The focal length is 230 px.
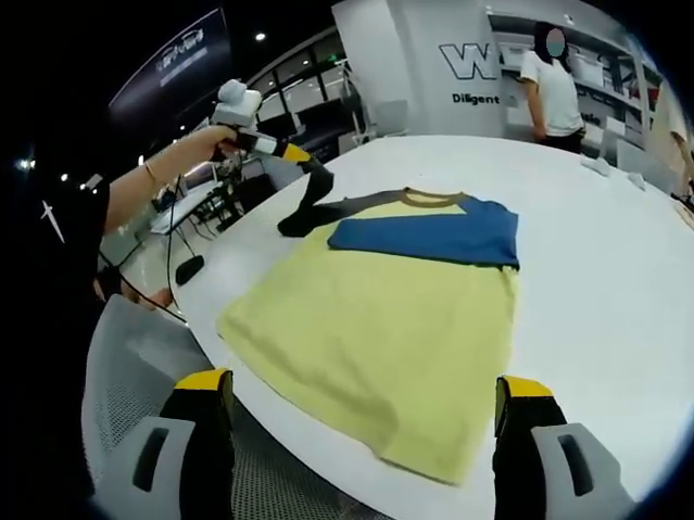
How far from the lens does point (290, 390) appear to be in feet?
0.652

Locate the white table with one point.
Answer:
(608, 271)

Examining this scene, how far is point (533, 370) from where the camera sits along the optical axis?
0.446 feet

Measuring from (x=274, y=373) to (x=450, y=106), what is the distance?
280.3cm

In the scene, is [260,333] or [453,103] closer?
[260,333]

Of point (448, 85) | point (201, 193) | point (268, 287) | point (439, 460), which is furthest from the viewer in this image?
point (448, 85)

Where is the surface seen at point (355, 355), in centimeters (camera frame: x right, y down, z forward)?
(0.8, 9.3, 20.9)

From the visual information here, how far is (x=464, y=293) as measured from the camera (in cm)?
22.8

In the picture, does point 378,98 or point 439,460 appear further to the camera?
point 378,98

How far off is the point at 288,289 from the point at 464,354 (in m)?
0.241

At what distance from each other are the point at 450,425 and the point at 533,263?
22.8 cm

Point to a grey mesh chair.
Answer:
(130,358)

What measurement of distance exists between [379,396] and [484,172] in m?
0.559

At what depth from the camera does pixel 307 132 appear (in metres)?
2.880

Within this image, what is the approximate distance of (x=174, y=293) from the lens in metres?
0.442

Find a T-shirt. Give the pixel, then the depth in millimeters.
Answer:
(380, 316), 240 millimeters

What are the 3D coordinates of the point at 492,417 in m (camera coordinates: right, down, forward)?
(0.115, 0.126, 0.123)

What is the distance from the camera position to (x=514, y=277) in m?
0.219

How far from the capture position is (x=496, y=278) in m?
0.227

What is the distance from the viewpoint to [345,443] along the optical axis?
14.6 centimetres
